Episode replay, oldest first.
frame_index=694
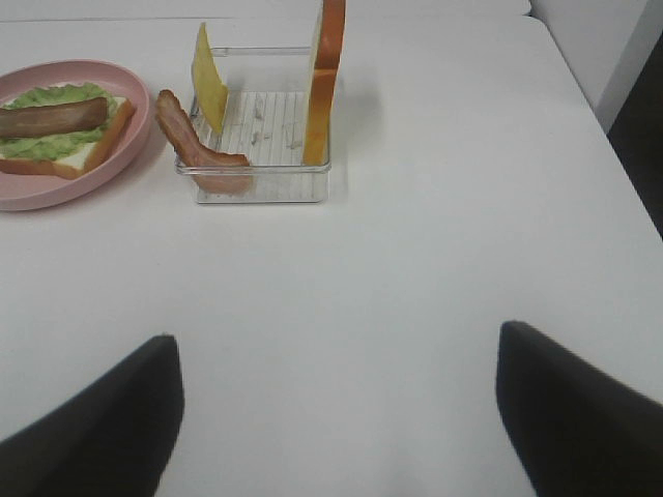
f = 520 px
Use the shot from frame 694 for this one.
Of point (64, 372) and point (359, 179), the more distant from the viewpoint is point (359, 179).
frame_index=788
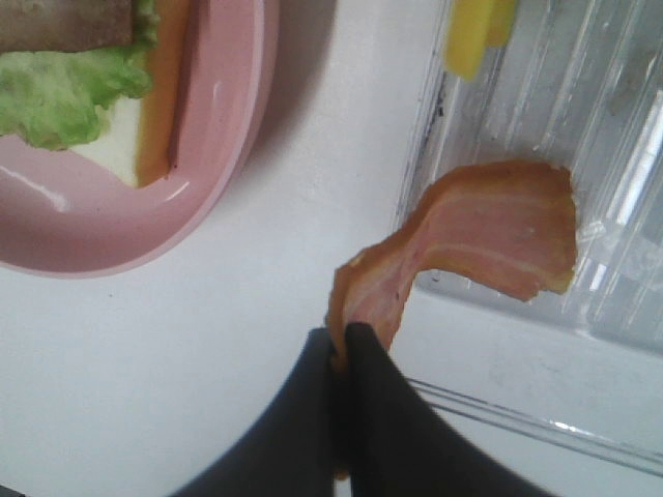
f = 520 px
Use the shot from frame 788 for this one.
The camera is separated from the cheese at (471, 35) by 9.4 cm.
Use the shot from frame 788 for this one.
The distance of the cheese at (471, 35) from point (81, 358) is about 25.9 cm.
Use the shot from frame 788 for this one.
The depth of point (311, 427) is 7.6 cm.
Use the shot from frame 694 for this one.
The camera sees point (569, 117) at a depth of 55.0 cm.
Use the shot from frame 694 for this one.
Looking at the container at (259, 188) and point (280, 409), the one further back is the container at (259, 188).
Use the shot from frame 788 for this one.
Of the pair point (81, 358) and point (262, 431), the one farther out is point (81, 358).
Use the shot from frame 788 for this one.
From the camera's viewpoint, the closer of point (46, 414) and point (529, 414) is point (529, 414).
